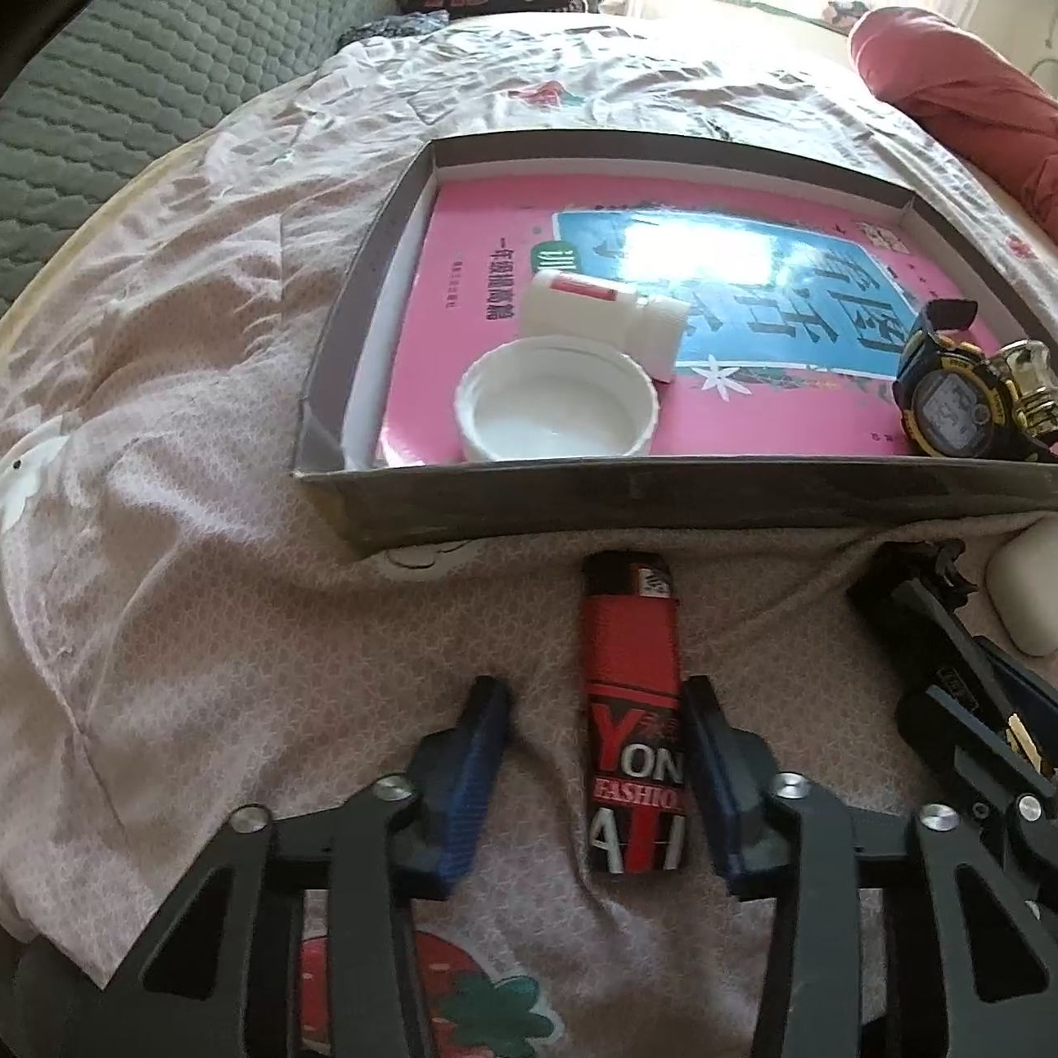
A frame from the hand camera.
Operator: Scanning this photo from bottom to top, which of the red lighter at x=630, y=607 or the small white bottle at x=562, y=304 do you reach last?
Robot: The small white bottle
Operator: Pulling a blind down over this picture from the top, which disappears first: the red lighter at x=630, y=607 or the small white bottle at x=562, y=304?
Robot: The small white bottle
